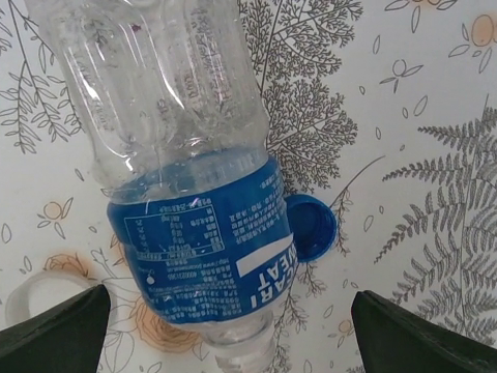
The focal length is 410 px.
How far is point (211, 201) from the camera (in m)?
0.126
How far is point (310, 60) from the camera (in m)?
0.177
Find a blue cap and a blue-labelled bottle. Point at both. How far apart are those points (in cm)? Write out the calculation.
Blue cap: pixel (311, 228), depth: about 19.6 cm
Blue-labelled bottle: pixel (197, 259), depth: about 13.1 cm
Offset in the image plane: about 5.0 cm
Depth offset = 19.6 - 13.1 = 6.5 cm
Distance = sqrt(offset in the image plane^2 + depth offset^2) = sqrt(5.0^2 + 6.5^2) = 8.2 cm
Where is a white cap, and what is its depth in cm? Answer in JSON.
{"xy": [36, 300], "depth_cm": 18.8}
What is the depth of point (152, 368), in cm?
21.4
